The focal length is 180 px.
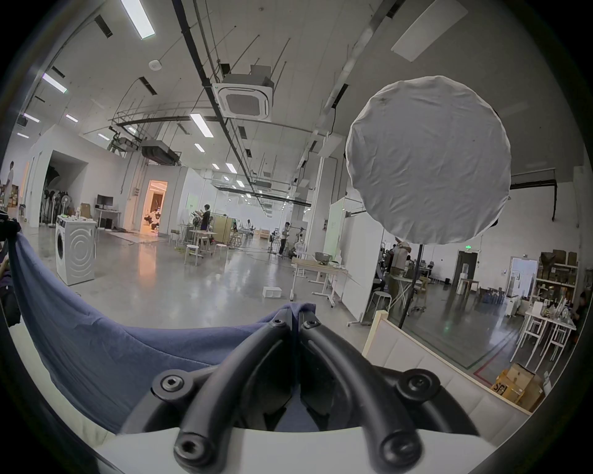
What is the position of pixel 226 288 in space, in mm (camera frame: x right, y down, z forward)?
(-1285, 933, 2960)

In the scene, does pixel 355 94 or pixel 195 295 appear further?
pixel 355 94

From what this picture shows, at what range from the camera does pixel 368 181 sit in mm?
790

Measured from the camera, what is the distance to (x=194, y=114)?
2.842 m

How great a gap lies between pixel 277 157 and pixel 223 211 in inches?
130.28

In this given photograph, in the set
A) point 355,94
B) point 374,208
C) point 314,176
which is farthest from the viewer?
point 314,176

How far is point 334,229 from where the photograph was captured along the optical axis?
3954 mm

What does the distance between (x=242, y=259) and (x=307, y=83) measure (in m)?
5.487

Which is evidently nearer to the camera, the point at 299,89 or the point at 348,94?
the point at 348,94

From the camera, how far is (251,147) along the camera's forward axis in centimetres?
676.2

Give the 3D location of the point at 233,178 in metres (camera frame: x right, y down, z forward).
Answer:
(-2.805, -2.593, 7.120)

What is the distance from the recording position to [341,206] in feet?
12.301

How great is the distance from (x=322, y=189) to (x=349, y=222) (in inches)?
97.65

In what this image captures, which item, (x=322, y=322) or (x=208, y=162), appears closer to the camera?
(x=322, y=322)

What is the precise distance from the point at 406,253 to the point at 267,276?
11.123 feet

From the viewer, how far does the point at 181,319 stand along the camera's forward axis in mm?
1636

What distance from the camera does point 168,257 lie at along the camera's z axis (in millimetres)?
3734

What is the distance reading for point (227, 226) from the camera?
20.735 ft

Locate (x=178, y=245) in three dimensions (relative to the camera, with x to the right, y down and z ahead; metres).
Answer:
(-4.096, 0.268, 5.162)

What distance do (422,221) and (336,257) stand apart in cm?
283.4

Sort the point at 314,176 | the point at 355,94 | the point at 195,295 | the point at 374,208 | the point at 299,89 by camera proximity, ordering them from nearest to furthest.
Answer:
the point at 374,208 < the point at 195,295 < the point at 355,94 < the point at 299,89 < the point at 314,176

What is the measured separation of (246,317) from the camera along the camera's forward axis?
2.138 metres

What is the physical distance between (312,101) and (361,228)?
388.1cm
